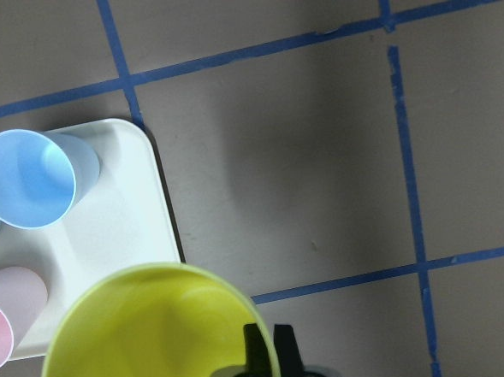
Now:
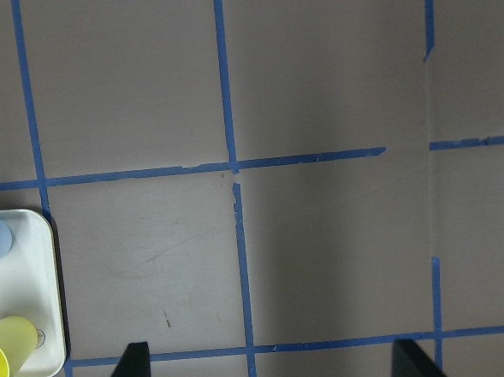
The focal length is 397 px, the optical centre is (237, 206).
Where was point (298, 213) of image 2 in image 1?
[479, 75]
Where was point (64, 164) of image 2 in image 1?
[155, 51]
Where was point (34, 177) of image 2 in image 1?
[115, 75]
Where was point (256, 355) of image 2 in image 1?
[430, 271]
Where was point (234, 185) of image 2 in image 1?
[390, 48]
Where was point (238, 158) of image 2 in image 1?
[393, 10]
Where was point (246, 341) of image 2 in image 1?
[416, 256]
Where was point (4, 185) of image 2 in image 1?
[78, 91]
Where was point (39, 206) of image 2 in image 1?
[128, 114]
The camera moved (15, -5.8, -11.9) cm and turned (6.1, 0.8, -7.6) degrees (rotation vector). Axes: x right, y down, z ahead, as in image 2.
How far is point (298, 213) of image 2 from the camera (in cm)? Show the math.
Match in image 1: (479, 75)
Lens distortion: small
Without the rotation = (479, 75) rotated by (-6.1, -0.8, 7.6) degrees = (478, 153)
Disparity in x = 478 - 298 = 180 px
Pixels from centre = 478 - 237 = 241 px
Depth = (focal length · move right - pixels from centre · move ahead) / disparity = (397 · 15 - 241 · (-11.9)) / 180 = (5955 - (-2867.9)) / 180 = 8822.9 / 180 = 49.0 cm
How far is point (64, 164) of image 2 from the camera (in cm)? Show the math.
Match in image 1: (155, 51)
Lens distortion: small
Without the rotation = (155, 51) rotated by (-6.1, -0.8, 7.6) degrees = (170, 88)
Disparity in x = 170 - 64 = 106 px
Pixels from centre = 170 - 237 = -67 px
Depth = (focal length · move right - pixels from centre · move ahead) / disparity = (397 · 15 - (-67) · (-11.9)) / 106 = (5955 - 797.3) / 106 = 5157.7 / 106 = 48.7 cm
